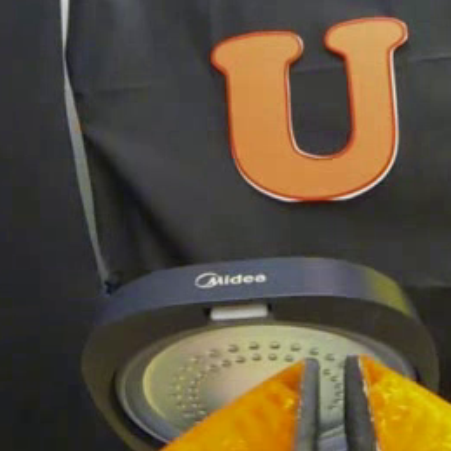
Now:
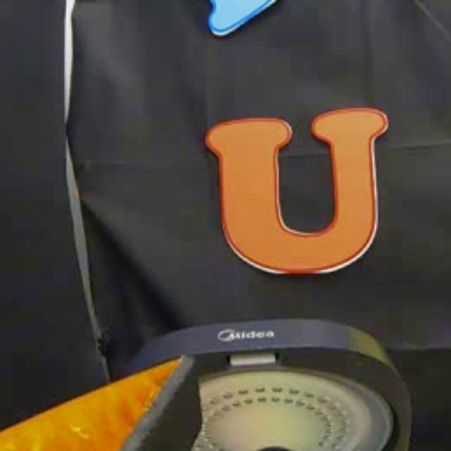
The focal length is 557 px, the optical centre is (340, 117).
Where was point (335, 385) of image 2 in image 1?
[340, 339]
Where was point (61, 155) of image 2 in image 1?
[60, 85]
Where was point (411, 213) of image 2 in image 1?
[436, 131]
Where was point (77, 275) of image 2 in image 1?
[82, 213]
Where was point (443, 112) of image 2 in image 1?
out of view
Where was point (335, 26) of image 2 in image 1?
out of view
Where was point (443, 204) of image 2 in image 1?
out of view
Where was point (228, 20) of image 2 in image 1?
out of view
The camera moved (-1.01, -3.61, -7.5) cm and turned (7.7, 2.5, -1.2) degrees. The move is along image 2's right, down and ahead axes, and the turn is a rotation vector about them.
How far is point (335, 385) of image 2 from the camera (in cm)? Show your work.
Match in image 1: (340, 339)
Lens distortion: too large to triangulate
Depth ≈ 35.4 cm
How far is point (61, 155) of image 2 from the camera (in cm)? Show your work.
Match in image 1: (60, 85)
Lens distortion: too large to triangulate
Depth ≈ 99.3 cm
